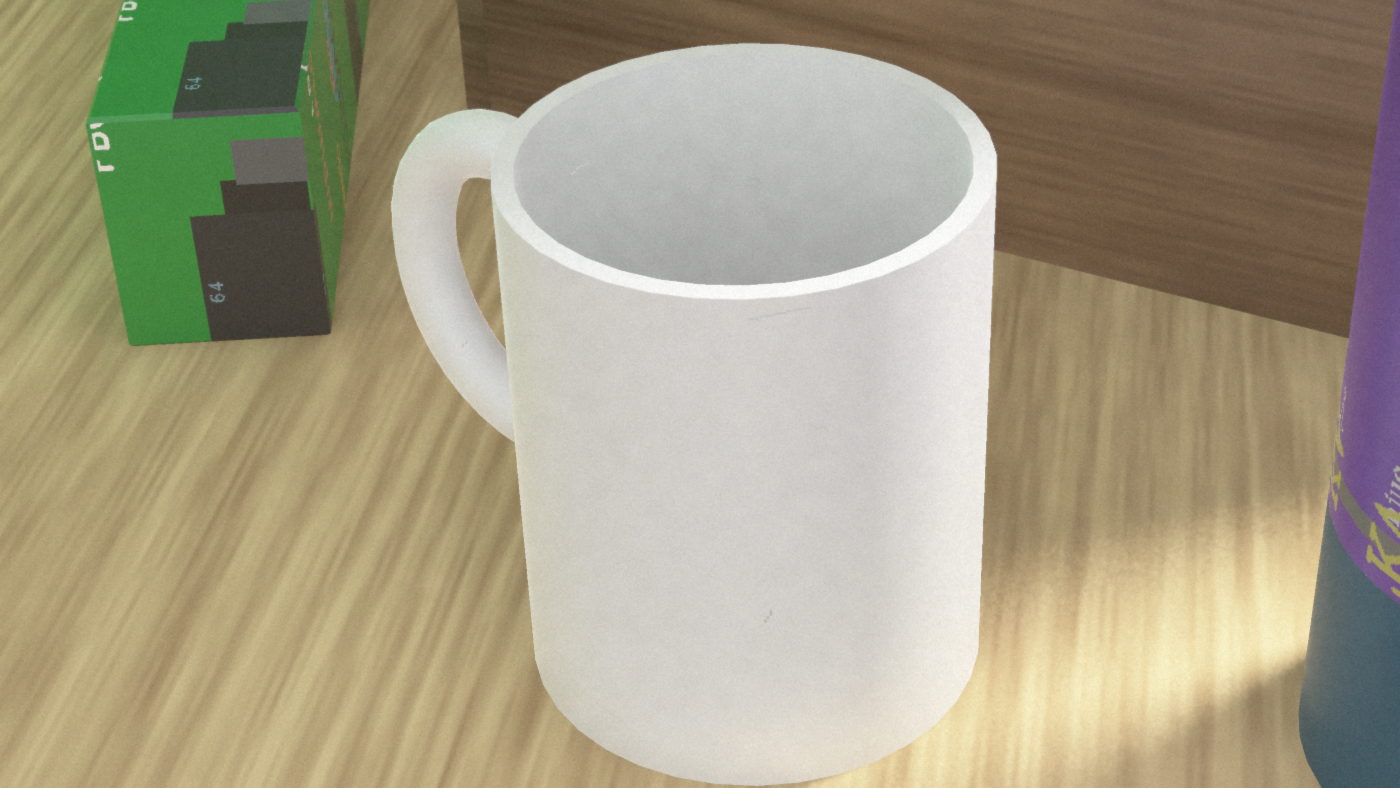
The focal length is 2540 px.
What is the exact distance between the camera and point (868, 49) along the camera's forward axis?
0.46 meters

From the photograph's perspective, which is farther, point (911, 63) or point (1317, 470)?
point (911, 63)

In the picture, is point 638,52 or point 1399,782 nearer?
point 1399,782

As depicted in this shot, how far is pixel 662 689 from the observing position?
349 mm

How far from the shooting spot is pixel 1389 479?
31.5 centimetres

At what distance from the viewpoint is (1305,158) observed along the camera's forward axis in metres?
0.43

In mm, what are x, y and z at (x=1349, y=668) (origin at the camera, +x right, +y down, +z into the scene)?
(86, 36, 336)

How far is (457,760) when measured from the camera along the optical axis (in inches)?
14.24

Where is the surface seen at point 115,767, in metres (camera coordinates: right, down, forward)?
(-0.083, 0.053, 0.363)

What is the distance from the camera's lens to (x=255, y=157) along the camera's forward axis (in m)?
0.43

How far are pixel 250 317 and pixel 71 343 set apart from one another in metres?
0.03

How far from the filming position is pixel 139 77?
1.430 feet

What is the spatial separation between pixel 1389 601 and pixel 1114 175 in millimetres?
140

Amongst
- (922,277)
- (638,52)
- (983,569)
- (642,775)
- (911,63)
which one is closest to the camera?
(922,277)

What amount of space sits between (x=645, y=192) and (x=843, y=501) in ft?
0.21

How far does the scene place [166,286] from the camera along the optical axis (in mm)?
444

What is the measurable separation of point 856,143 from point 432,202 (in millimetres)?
66
